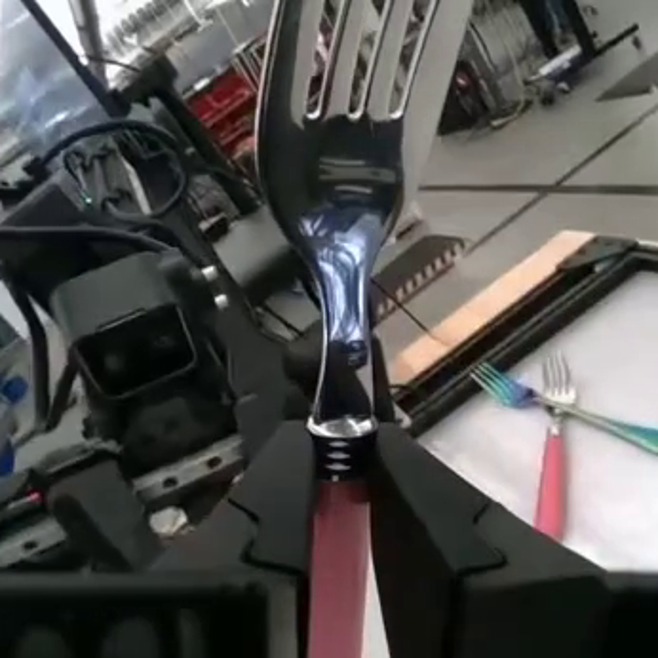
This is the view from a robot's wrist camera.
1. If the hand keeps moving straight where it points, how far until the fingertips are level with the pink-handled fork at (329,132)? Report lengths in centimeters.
1.3cm
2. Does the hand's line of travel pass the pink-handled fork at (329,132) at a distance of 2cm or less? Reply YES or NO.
NO
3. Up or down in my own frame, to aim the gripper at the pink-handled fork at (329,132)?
up
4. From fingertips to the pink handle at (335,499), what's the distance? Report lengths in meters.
0.012m
